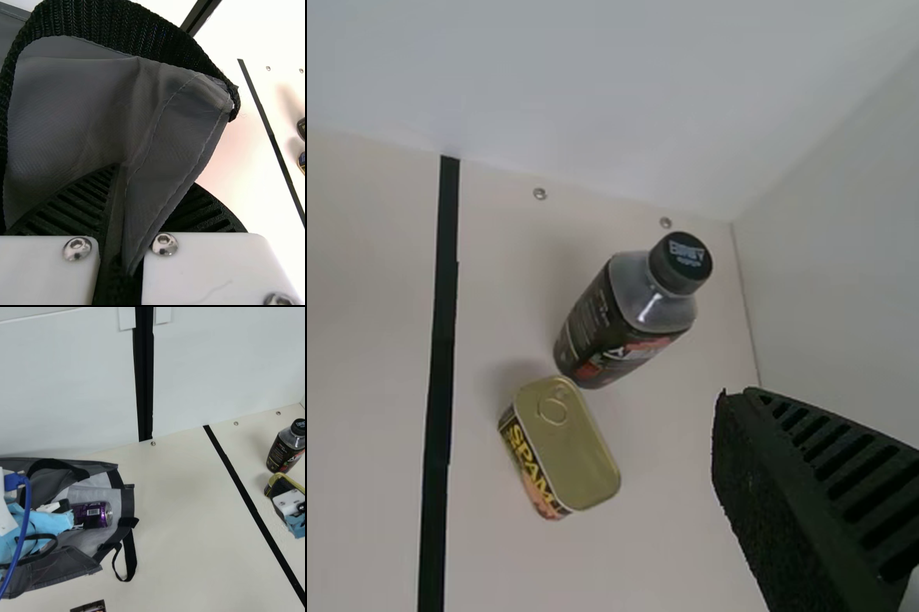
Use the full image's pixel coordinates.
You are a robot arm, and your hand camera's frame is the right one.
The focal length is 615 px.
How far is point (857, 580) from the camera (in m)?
0.07
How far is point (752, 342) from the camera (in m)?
0.62
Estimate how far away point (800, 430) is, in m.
0.10
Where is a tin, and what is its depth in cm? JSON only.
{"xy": [574, 447], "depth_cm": 44.4}
